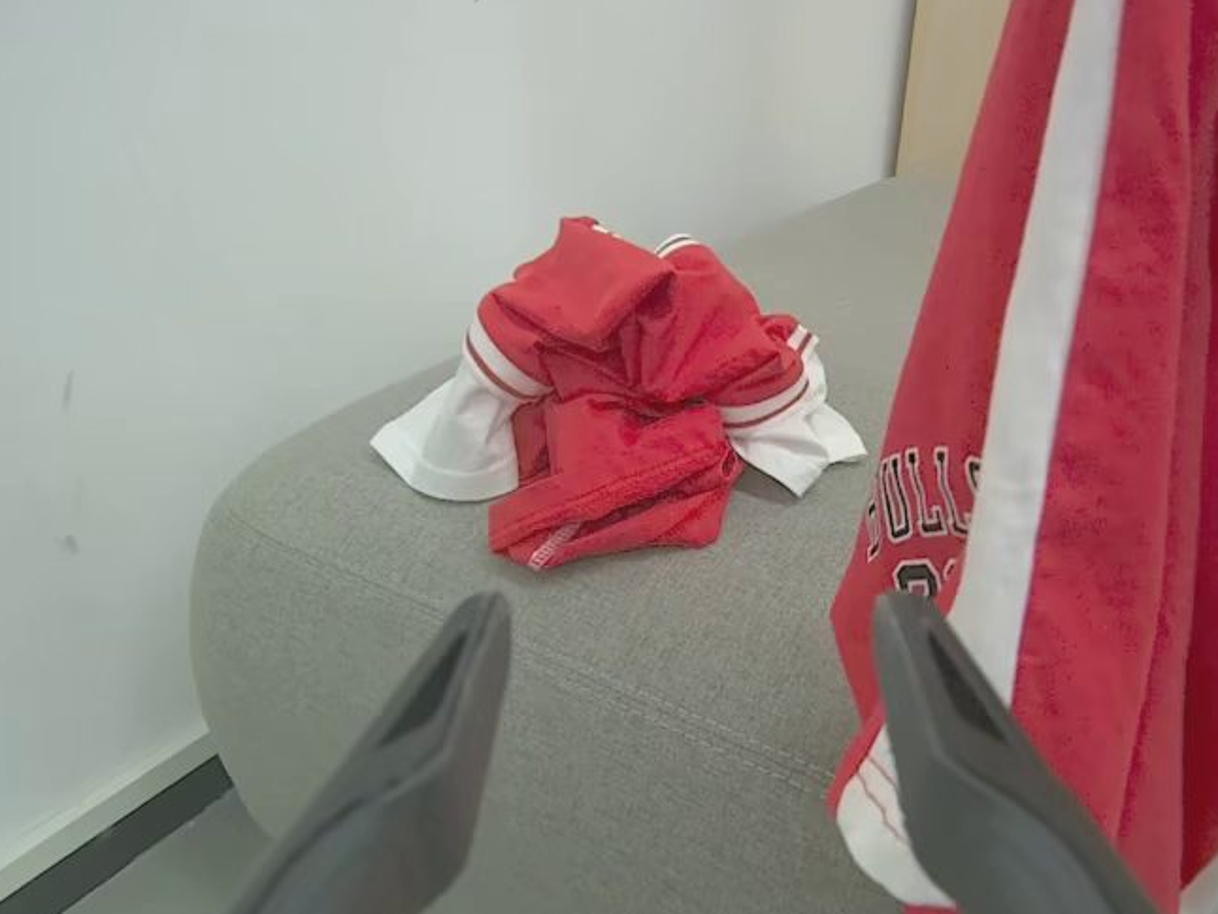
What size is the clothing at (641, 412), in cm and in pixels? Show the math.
Actual size ≈ 16.7 cm
Edge pixels: (518, 562), (744, 289)
Apparent size = √((744 − 518)² + (562 − 289)²) = 354 px
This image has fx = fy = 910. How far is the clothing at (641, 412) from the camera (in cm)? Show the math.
Distance from the camera = focal length × actual size ÷ apparent size = 910 × 16.7 ÷ 354 = 42.9 cm
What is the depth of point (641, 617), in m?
0.408
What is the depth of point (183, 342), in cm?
59.9
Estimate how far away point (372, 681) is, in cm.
44.7
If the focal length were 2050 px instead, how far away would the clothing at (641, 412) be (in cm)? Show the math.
Distance from the camera = focal length × actual size ÷ apparent size = 2050 × 16.7 ÷ 354 = 96.7 cm
